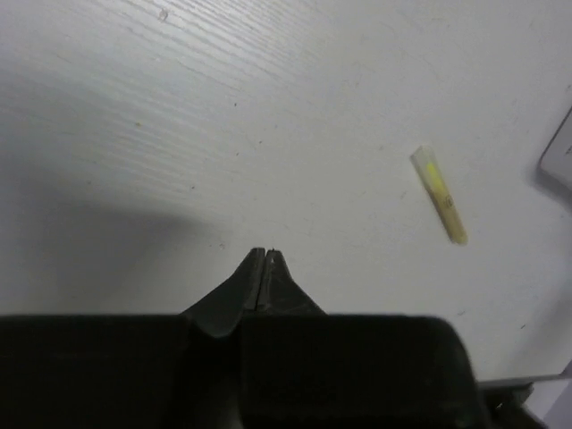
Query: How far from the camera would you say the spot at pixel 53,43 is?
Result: 139 mm
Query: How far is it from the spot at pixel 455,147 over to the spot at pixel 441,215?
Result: 59 mm
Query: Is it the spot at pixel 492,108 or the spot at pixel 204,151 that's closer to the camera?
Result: the spot at pixel 204,151
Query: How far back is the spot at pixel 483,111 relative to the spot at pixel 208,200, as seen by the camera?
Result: 69 mm
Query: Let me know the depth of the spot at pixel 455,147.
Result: 270 mm
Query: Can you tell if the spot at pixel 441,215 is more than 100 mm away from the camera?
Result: yes
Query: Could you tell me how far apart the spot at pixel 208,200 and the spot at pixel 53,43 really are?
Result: 98 mm
